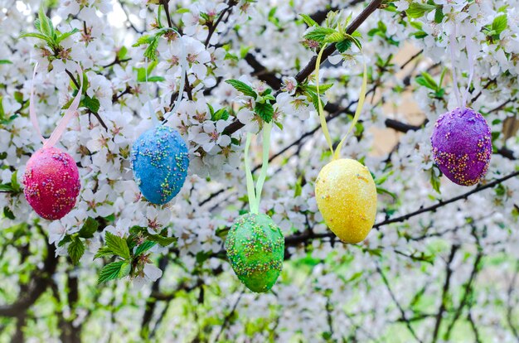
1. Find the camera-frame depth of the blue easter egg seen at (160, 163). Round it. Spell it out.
fifty-four centimetres
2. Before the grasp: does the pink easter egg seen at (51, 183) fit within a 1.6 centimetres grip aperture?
no
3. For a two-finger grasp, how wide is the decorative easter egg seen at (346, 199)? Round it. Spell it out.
four centimetres
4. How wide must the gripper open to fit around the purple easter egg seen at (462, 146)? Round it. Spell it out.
four centimetres
